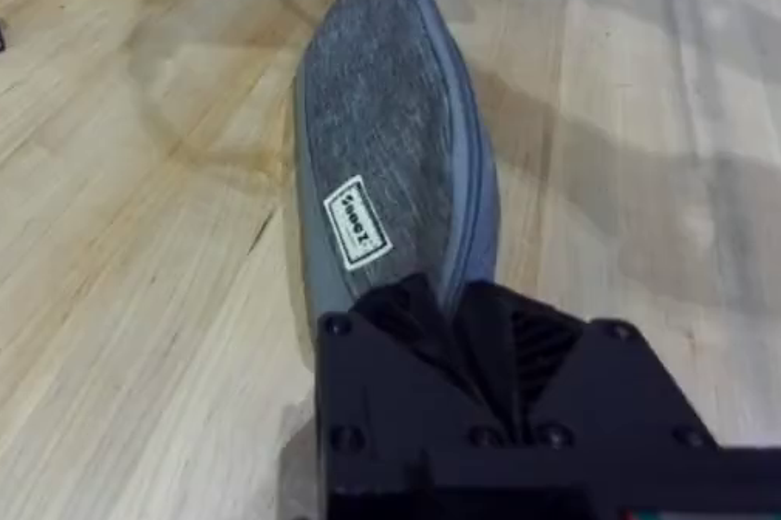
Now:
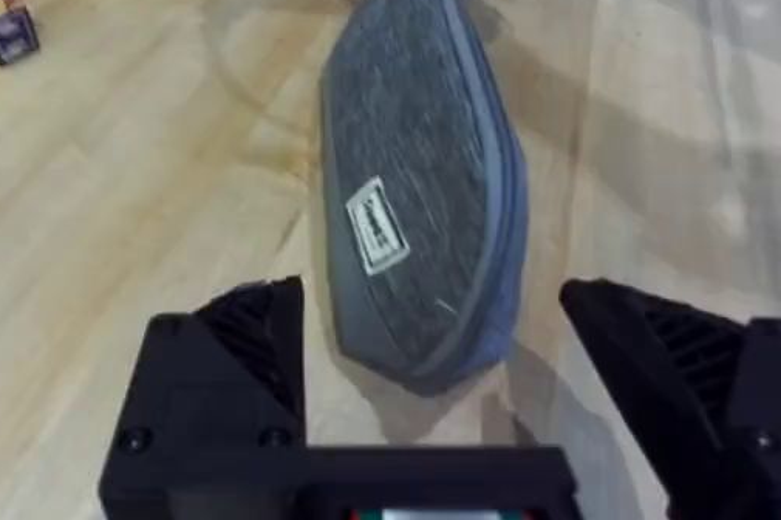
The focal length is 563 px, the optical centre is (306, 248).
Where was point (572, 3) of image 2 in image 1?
[543, 5]
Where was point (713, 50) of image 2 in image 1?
[680, 50]
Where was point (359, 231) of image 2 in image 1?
[338, 228]
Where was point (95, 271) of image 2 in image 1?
[60, 274]
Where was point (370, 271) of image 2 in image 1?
[349, 268]
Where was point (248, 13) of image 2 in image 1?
[220, 13]
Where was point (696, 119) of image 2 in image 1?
[665, 118]
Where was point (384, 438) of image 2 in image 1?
hidden
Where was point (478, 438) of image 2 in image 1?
hidden
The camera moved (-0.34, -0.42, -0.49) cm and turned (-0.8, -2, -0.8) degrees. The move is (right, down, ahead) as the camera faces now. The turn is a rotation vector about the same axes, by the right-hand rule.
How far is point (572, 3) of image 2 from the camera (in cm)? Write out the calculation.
Same point in image 1: (543, 5)
Lens distortion: small
With the camera's turn undone = (543, 5) rotated by (0.8, 2, 0.8) degrees = (572, -5)
Shift in y = -5 − 3 = -8 px, too small to triangulate
Estimated depth ≈ 44.4 cm
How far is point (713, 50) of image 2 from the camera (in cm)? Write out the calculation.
Same point in image 1: (680, 50)
Lens distortion: small
With the camera's turn undone = (680, 50) rotated by (0.8, 2, 0.8) degrees = (714, 42)
Shift in y = 42 − 50 = -8 px, too small to triangulate
Estimated depth ≈ 42.0 cm
